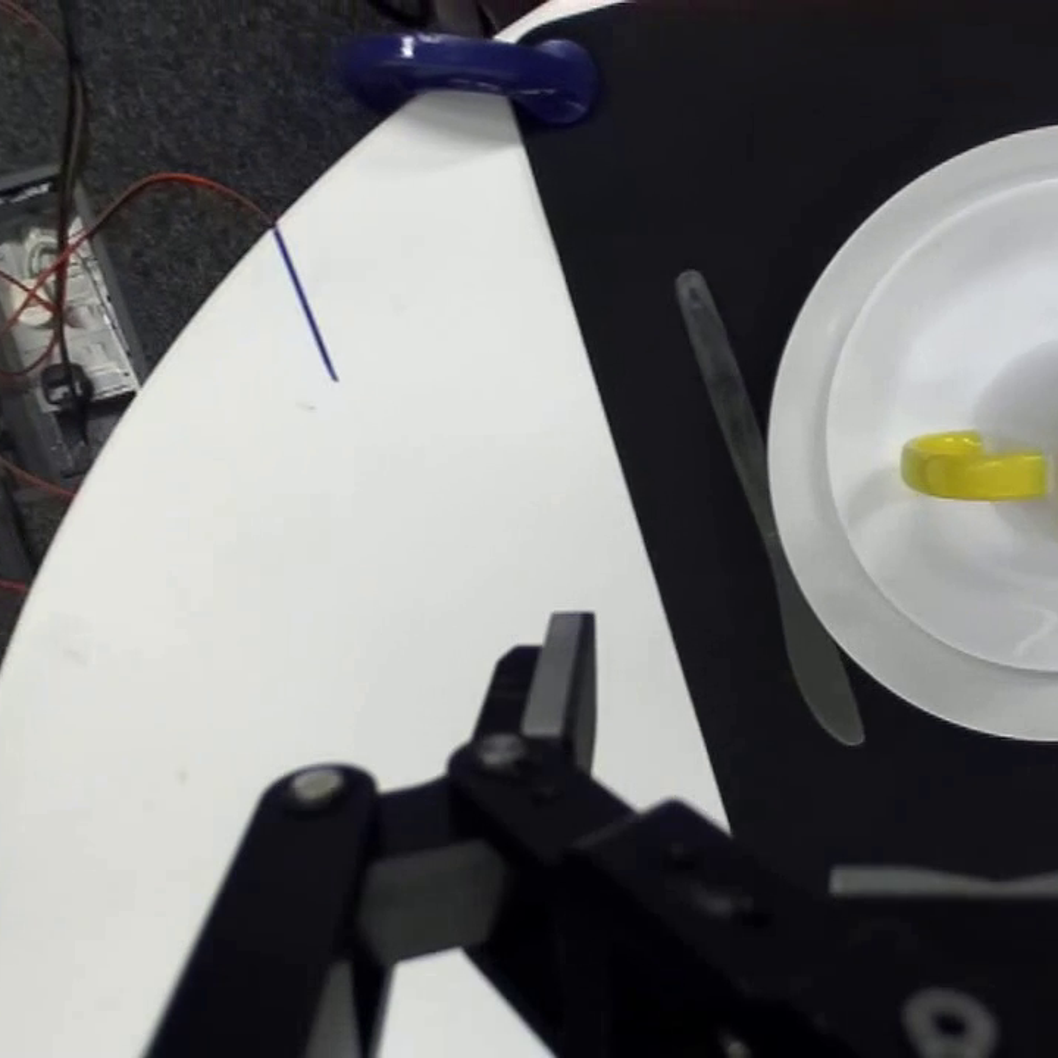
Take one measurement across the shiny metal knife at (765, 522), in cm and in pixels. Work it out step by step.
Real span: about 21.5 cm
Endpoints: (679, 275), (844, 744)
Span in pixels = sqrt((844 - 679)^2 + (744 - 275)^2) = 497 px
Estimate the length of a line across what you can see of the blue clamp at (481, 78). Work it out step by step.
Real span: about 9.6 cm
Endpoints: (339, 71), (597, 84)
Span in pixels = sqrt((597 - 339)^2 + (84 - 71)^2) = 258 px
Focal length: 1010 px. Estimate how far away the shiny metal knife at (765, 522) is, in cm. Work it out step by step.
Distance from the camera = focal length * real span / span in pixels = 1010 * 21.5 / 497 = 43.7 cm
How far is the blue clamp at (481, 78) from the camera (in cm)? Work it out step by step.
Distance from the camera = focal length * real span / span in pixels = 1010 * 9.6 / 258 = 37.6 cm
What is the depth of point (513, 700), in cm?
13.1
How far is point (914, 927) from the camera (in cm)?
8.3
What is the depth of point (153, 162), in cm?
111.1
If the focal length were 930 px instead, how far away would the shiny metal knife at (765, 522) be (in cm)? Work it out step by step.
Distance from the camera = focal length * real span / span in pixels = 930 * 21.5 / 497 = 40.2 cm
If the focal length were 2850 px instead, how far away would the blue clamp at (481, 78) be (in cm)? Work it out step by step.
Distance from the camera = focal length * real span / span in pixels = 2850 * 9.6 / 258 = 106.0 cm
